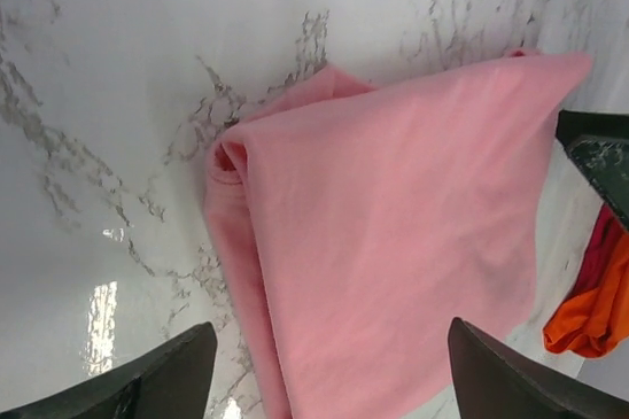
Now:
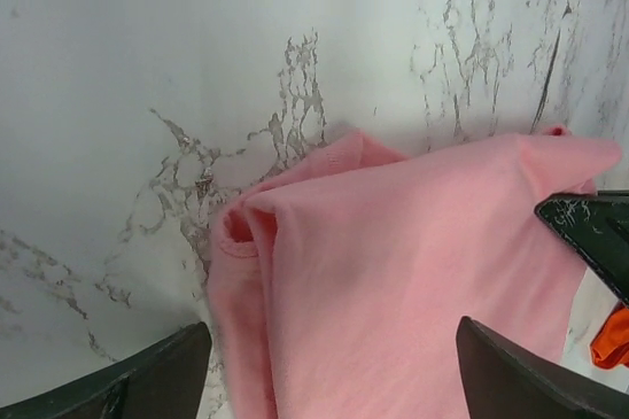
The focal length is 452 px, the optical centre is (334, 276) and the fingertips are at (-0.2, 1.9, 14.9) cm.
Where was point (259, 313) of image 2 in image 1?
[250, 235]
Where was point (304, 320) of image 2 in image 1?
[284, 242]
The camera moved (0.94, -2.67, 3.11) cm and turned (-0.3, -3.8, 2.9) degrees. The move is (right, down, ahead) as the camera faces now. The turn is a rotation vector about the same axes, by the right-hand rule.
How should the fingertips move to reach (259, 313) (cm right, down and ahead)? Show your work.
In image 1: (250, 235)
Lens distortion: small
With the camera's turn undone = (250, 235) rotated by (0.3, 3.8, -2.9) degrees = (279, 237)
Parallax in y = 237 - 313 = -76 px
Pixels from centre = 237 - 276 = -39 px
Depth = (focal length · move down - pixels from centre · move ahead) / parallax = (452 · (-2.67) - (-39) · 3.11) / (-76) = (-1206.84 - (-121.29)) / (-76) = -1085.55 / (-76) = 14.3 cm
Right of the camera = (x - centre x) · depth / focal length = (259 - 334) · 14.3 / 452 = -2.4 cm
Down from the camera = (y - centre y) · depth / focal length = (313 - 276) · 14.3 / 452 = 1.2 cm
From the fingertips = (right, down, depth) - fingertips = (-2.4, 1.2, 14.3) - (-0.2, 1.9, 14.9) = (-2.2, -0.7, -0.6) cm
Between the fingers? maybe
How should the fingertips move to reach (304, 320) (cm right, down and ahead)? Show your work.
In image 1: (284, 242)
Lens distortion: small
With the camera's turn undone = (284, 242) rotated by (0.3, 3.8, -2.9) degrees = (312, 242)
Parallax in y = 242 - 320 = -78 px
Pixels from centre = 242 - 276 = -34 px
Depth = (focal length · move down - pixels from centre · move ahead) / parallax = (452 · (-2.67) - (-34) · 3.11) / (-78) = (-1206.84 - (-105.74)) / (-78) = -1101.1 / (-78) = 14.1 cm
Right of the camera = (x - centre x) · depth / focal length = (304 - 334) · 14.1 / 452 = -0.9 cm
Down from the camera = (y - centre y) · depth / focal length = (320 - 276) · 14.1 / 452 = 1.4 cm
From the fingertips = (right, down, depth) - fingertips = (-0.9, 1.4, 14.1) - (-0.2, 1.9, 14.9) = (-0.7, -0.5, -0.8) cm
Between the fingers? yes
